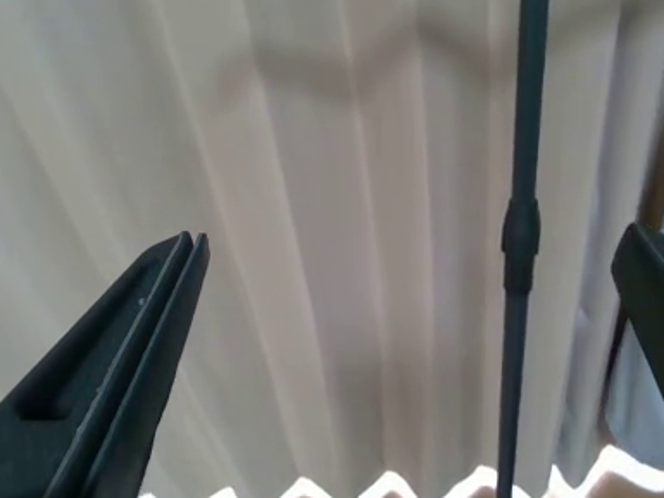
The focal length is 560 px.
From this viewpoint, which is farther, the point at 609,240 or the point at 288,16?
the point at 609,240

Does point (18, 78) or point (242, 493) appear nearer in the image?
point (18, 78)

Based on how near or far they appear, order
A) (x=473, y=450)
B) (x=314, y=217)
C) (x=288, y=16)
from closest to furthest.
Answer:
(x=288, y=16)
(x=314, y=217)
(x=473, y=450)

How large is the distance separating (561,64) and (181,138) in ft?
1.51

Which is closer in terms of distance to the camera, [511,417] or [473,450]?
[511,417]

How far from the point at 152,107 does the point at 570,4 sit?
48.3 centimetres

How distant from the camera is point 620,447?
1078 mm

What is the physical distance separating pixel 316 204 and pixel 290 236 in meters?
0.06

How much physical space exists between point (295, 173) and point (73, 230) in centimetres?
31.1

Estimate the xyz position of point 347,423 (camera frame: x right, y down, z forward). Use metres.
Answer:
(0.030, 0.325, 1.031)

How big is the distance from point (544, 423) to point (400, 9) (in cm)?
75.1

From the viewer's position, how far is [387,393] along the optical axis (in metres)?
1.02

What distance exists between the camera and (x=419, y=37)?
60.6 centimetres

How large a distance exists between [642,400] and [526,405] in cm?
21.4

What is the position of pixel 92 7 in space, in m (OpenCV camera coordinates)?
(-0.247, -0.250, 0.606)

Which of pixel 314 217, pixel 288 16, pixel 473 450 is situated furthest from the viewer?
pixel 473 450

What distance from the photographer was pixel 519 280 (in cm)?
51.4

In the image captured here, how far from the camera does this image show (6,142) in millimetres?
693

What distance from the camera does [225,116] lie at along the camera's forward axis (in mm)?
684

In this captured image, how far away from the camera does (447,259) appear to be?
2.623ft

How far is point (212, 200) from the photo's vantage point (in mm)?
768

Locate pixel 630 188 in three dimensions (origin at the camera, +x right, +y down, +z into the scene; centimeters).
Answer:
(39.2, -7.9, 71.3)

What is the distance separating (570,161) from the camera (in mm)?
699
